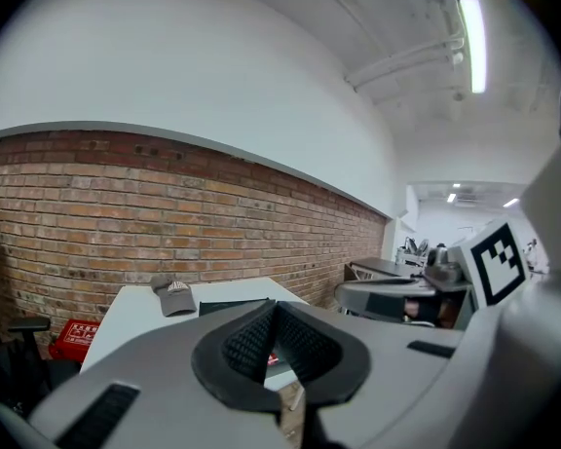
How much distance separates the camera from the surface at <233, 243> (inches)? Its depth is about 30.5 inches.
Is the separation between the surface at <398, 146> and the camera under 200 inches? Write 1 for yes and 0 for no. 1
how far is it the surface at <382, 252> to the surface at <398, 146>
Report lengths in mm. ~2124 millimeters
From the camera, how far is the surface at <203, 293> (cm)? The surface at <203, 293> sits about 59.0 centimeters away.
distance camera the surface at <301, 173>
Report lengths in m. Maybe 0.883 meters.
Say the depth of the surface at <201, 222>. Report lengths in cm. Depth: 66.5 centimeters.
